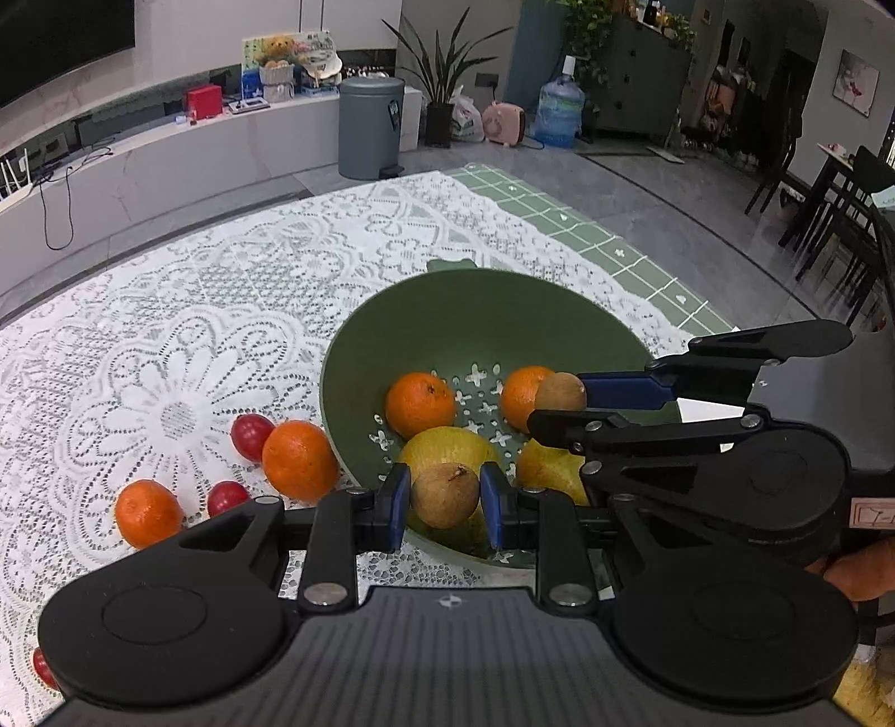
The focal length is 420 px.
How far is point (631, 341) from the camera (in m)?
0.253
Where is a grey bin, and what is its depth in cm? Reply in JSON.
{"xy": [371, 104], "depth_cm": 128.4}
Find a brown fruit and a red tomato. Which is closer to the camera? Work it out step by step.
Brown fruit: pixel (560, 392), depth ≈ 19.3 cm
Red tomato: pixel (250, 430), depth ≈ 24.0 cm
Depths: 19.3 < 24.0
Closer to the camera: brown fruit
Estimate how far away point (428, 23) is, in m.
1.498
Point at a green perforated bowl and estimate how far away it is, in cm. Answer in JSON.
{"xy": [470, 326], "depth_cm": 29.8}
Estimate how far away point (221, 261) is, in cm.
39.3
